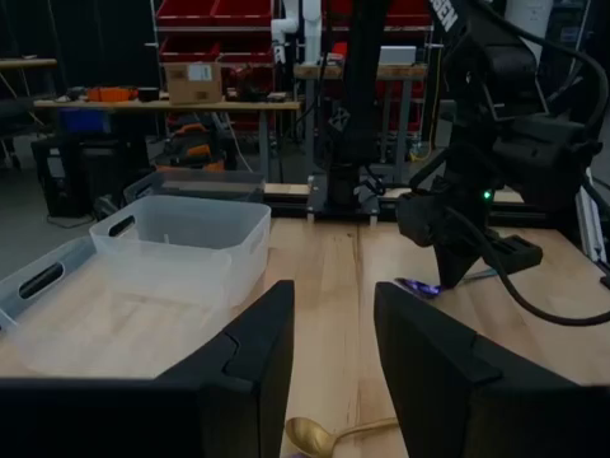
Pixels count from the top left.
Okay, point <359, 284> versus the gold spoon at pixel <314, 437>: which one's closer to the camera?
the gold spoon at pixel <314, 437>
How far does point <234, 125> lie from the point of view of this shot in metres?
~3.29 meters
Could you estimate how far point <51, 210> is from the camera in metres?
~2.86 meters
